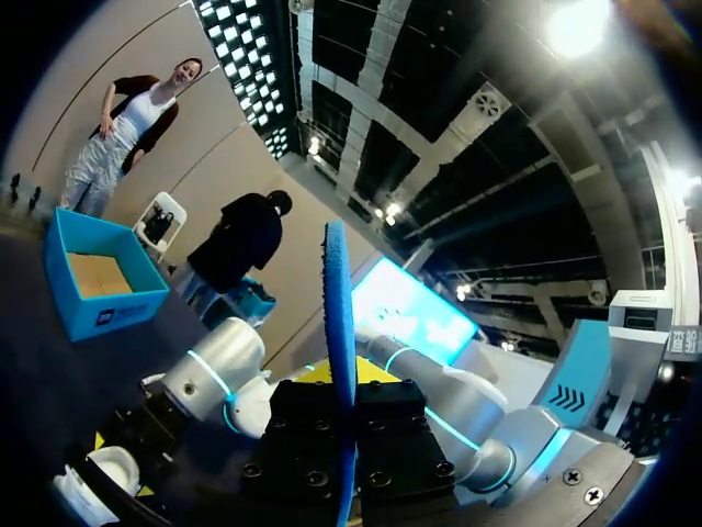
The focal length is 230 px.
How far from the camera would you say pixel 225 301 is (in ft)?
5.218

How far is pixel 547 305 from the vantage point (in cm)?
498.1

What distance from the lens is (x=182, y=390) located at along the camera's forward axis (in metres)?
0.232

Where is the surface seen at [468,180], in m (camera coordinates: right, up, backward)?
(2.813, 2.069, -4.664)

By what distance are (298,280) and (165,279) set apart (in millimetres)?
1543

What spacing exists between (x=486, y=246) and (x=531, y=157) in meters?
3.113

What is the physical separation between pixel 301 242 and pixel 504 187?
4.496 metres

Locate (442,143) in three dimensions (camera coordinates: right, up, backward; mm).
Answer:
(2084, 2799, -4344)

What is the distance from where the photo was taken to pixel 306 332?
2192mm

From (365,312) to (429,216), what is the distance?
18.447 feet

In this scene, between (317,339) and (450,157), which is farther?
(450,157)

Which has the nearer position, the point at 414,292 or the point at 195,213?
the point at 414,292

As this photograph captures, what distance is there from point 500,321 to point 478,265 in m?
2.643

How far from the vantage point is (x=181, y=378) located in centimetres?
24.4

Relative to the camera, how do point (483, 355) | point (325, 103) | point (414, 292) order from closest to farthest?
1. point (414, 292)
2. point (483, 355)
3. point (325, 103)

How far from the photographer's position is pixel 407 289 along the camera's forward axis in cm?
183.6

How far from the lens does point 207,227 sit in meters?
2.226

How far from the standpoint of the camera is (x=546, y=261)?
425.6 cm

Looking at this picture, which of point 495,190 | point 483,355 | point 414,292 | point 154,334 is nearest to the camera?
point 154,334

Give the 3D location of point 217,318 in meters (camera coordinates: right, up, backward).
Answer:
(-1.025, -0.391, -1.575)

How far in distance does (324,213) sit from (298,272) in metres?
0.678

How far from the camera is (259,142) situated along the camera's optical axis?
2.105 metres

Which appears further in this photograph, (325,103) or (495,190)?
(325,103)
